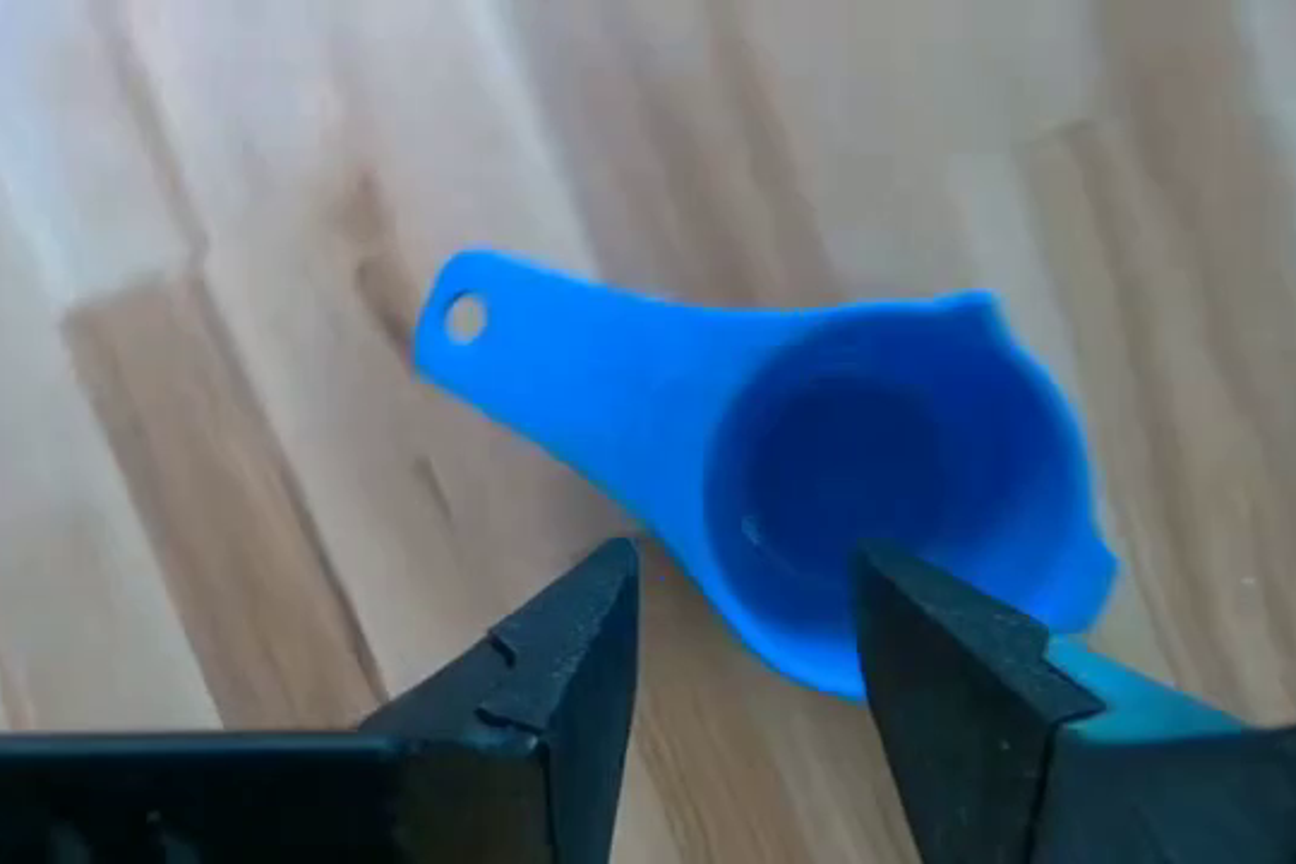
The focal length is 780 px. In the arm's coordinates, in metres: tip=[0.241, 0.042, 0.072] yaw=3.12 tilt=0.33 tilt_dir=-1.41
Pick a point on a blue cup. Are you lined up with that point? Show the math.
Blue cup: at (858, 493)
Spot straight below the gripper: (744, 499)
Error right in the image ≈ 0.028 m
Error up in the image ≈ 0.002 m
Image right, in the arm's axes = (cos(yaw), sin(yaw)) = (cos(3.12), sin(3.12)) = (-1.000, 0.022)
Image up, in the arm's axes = (-sin(yaw), cos(yaw)) = (-0.022, -1.000)
Move = error right * image right + error up * image up = 0.028 * (-1.000, 0.022) + 0.002 * (-0.022, -1.000) = (-0.028, -0.001) m
Goal = tip + move = (0.241, 0.042) + (-0.028, -0.001) = (0.213, 0.041) m
Length of the move = sqrt((-0.028)^2 + (-0.001)^2) = 0.028 m
Lined up (within 0.02 m)? 0.028 >= 0.02, so no
